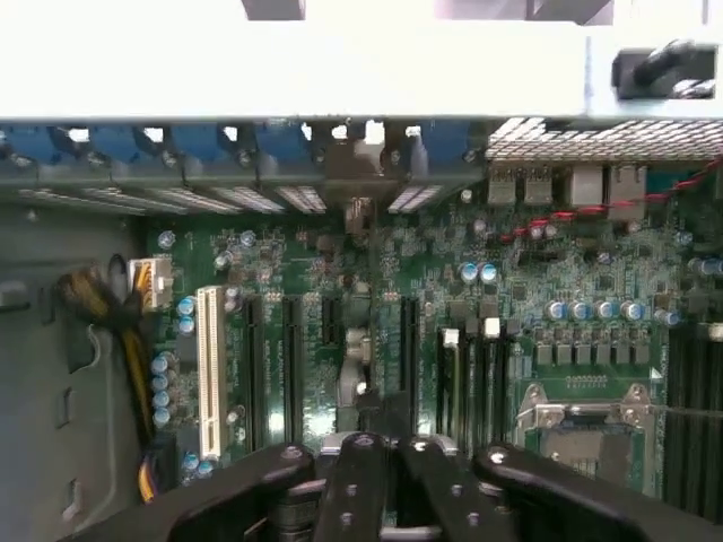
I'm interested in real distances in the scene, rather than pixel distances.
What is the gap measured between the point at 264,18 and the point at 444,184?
15.4 cm

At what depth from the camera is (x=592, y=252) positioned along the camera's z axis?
0.233 metres

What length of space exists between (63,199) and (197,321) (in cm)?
9.4

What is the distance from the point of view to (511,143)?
164 millimetres

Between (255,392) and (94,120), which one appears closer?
(94,120)

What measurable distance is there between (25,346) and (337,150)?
0.430 ft

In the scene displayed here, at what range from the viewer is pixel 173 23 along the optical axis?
0.078 metres

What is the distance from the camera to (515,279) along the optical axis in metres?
0.234

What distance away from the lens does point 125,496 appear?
22.0 centimetres

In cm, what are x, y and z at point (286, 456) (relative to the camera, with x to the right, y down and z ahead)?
(-1.7, 4.1, 10.1)

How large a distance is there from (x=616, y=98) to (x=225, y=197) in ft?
0.414

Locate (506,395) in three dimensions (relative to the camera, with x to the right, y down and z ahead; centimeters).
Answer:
(7.8, 6.4, 23.6)

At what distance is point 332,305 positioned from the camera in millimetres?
230

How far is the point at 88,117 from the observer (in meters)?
0.081

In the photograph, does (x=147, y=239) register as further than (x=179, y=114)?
Yes

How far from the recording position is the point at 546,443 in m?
0.238

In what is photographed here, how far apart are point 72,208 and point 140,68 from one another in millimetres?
123

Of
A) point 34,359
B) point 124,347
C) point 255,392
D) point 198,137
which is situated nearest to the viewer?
point 198,137

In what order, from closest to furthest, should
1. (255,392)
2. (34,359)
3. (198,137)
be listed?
(198,137) → (34,359) → (255,392)

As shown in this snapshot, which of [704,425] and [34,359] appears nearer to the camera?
[34,359]

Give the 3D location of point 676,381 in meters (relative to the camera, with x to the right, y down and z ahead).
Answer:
(0.170, 0.057, 0.237)

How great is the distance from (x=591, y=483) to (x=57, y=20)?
0.133 m

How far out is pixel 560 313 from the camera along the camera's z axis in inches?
9.01
